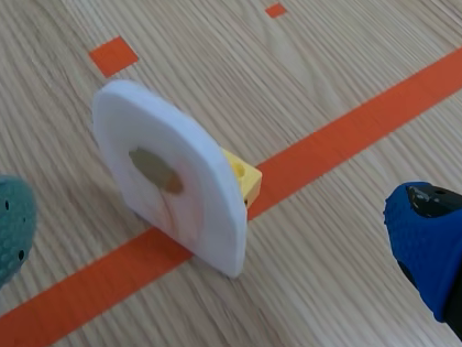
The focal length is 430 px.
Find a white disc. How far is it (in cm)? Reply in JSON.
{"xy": [202, 215], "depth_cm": 13.4}
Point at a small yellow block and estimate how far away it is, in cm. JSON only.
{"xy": [249, 176], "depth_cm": 16.9}
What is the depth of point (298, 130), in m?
0.203
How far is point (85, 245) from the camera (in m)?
0.175
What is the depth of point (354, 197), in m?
0.188
